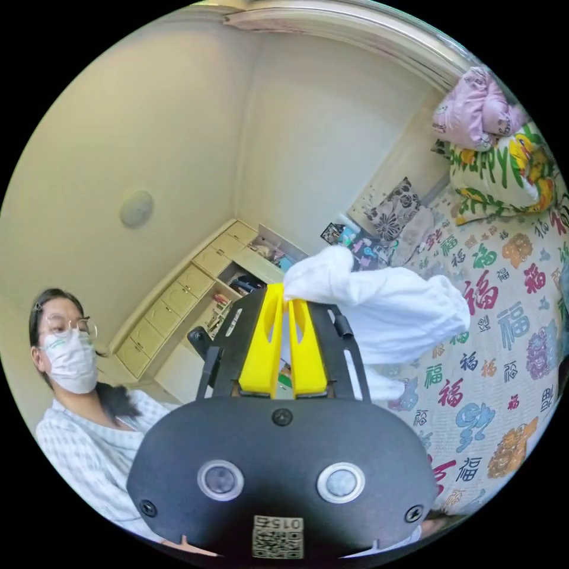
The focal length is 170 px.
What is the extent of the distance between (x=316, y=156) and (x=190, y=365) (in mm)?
3432

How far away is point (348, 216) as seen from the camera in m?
1.870

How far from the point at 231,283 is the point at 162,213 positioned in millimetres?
1501

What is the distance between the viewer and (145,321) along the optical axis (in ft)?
6.394

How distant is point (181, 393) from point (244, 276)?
7.443 ft

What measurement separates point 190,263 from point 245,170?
5.543 ft

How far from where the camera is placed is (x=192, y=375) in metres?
2.243

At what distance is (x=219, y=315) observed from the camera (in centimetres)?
264.2

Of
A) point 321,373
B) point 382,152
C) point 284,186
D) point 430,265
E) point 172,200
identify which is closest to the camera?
point 321,373

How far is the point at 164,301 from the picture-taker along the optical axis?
214.6cm

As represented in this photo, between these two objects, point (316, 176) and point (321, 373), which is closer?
point (321, 373)

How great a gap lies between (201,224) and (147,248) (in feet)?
3.103

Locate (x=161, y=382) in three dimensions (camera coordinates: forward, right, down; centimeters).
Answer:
(205.6, -207.2, 154.0)

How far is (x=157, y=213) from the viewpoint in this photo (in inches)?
55.49

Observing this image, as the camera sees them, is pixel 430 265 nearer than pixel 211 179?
Yes

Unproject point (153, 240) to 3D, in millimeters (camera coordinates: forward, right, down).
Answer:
(1593, -1610, -582)

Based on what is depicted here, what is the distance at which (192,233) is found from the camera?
222.4 cm

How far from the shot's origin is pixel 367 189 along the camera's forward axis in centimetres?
148.9

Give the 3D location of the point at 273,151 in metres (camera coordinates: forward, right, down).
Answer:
(1.679, -0.160, -1.732)

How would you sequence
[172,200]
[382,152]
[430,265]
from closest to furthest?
[430,265], [382,152], [172,200]

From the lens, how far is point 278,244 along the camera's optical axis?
9.646 ft

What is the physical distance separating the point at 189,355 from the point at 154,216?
213.4 centimetres

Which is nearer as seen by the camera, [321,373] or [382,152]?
[321,373]
